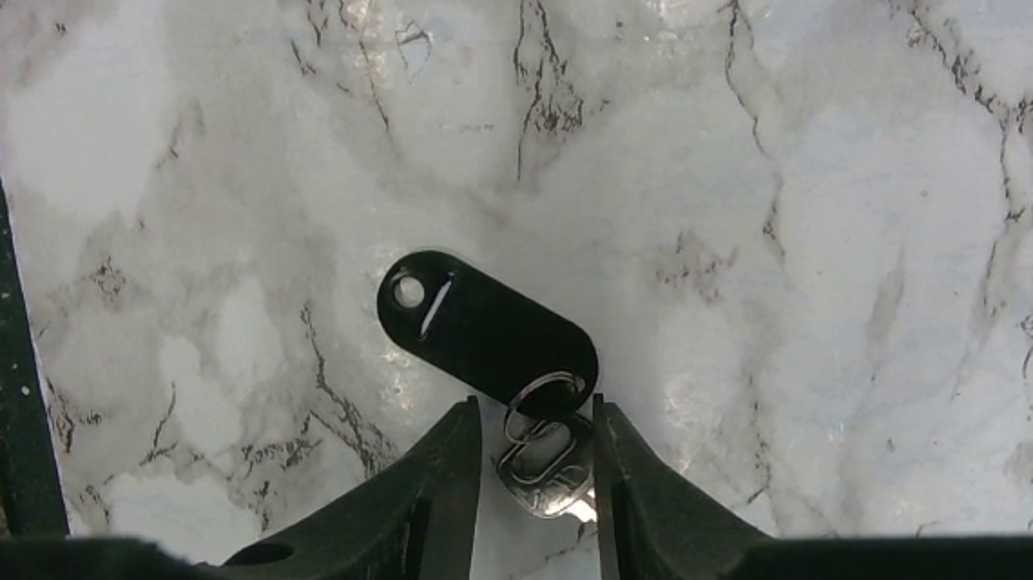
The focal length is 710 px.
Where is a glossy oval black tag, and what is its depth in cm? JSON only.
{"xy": [444, 312], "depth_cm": 14.7}
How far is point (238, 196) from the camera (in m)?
0.14
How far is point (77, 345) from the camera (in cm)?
15.1
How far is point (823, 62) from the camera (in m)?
0.14
